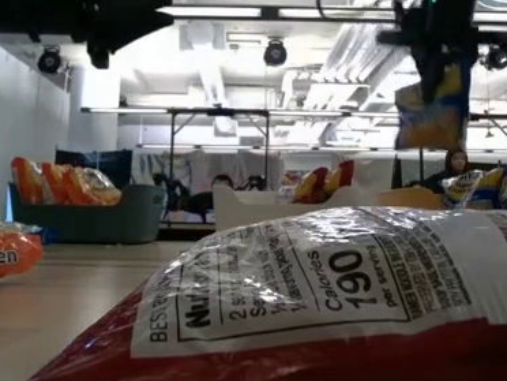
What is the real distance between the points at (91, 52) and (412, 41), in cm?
37.9
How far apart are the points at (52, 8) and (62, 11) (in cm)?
0.9
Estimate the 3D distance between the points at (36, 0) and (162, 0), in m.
0.12
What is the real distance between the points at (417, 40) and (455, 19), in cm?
5.9
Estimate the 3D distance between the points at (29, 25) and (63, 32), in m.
0.03
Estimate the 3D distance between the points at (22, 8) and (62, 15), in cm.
3.5
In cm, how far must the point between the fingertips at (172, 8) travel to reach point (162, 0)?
2.3
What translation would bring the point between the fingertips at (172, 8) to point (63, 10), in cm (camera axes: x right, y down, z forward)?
-9.8, 1.8, -4.4
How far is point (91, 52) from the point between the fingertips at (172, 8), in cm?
11.0
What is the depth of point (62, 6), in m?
0.43
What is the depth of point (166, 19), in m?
0.49
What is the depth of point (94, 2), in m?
0.43
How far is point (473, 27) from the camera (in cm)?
55.8
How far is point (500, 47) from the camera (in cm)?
57.5
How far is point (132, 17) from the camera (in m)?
0.49
